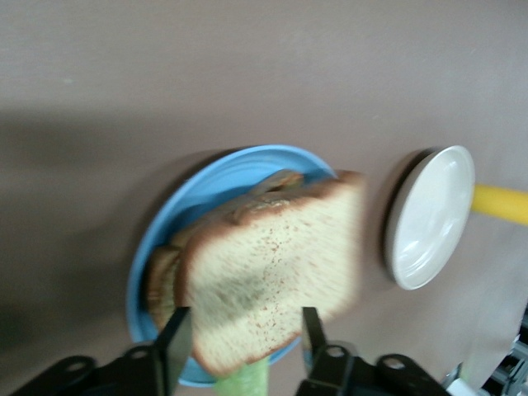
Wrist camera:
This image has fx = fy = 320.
If the gripper moves 10 cm in the direction it points, is it still short of the slice at pixel 279,255, or not? Yes or no?

No.

Is the blue plate at pixel 226,179 rightward of where the gripper currently is? Yes or no?

No.

Up or down, and how much, to bring the fingers in line with the blue plate at pixel 226,179 in the wrist camera picture?

7.2 cm up.

Sideways adjustment for the slice at pixel 279,255?

Something like 1.9 cm to the right.

